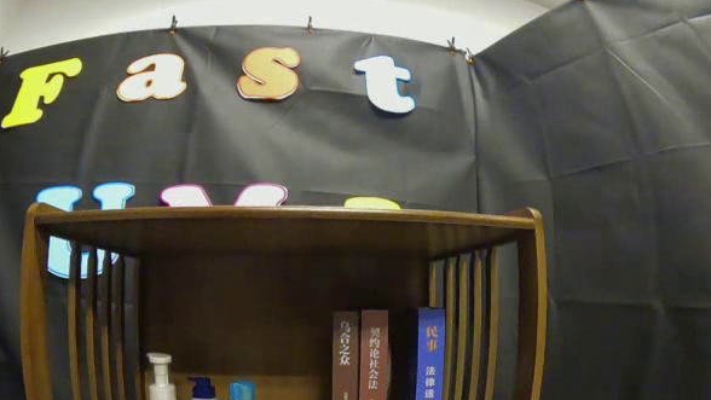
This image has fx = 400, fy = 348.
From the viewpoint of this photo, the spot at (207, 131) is 117.0 centimetres away.
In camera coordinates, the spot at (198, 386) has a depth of 53.1 centimetres.
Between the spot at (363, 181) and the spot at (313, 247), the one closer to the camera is the spot at (313, 247).
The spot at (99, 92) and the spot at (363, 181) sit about 97.6 centimetres from each other.
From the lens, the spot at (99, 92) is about 114.0 centimetres away.
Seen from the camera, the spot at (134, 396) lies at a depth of 53.3 centimetres.
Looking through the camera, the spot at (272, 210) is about 40.3 centimetres away.
